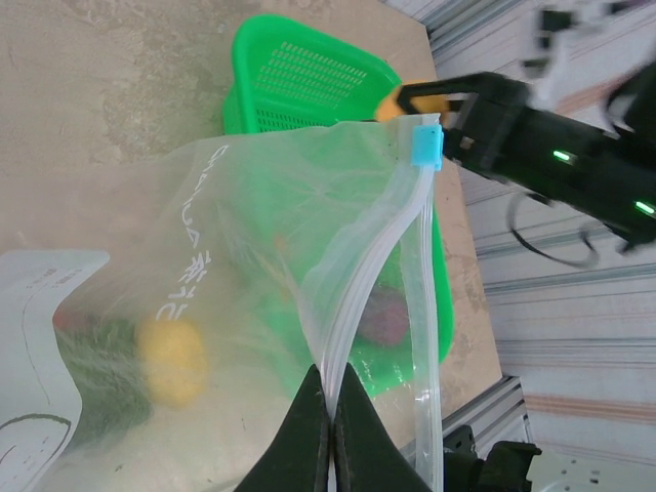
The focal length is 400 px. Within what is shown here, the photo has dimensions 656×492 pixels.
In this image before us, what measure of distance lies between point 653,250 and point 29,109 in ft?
2.680

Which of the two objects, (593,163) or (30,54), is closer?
(593,163)

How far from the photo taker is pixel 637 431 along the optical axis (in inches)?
25.46

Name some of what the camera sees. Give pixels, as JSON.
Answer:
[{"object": "zip-top bag", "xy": [236, 236]}]

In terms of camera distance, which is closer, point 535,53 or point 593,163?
point 593,163

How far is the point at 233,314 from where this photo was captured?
34.5cm

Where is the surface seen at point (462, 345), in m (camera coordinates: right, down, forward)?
(0.233, 0.172, 0.669)

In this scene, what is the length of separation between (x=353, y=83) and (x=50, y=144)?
339mm

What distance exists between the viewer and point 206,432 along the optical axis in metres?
0.336

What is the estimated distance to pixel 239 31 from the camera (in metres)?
0.354

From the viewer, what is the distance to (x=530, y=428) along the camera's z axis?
0.763m

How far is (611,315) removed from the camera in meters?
0.661

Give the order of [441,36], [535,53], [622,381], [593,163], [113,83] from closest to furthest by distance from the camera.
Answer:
[593,163] < [535,53] < [113,83] < [622,381] < [441,36]

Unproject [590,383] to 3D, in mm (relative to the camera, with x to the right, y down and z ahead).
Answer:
(465, 245, 688)

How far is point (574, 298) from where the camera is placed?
2.291 feet

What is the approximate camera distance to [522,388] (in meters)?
0.774

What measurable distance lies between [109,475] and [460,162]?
0.350m

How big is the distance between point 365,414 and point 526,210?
0.782 m
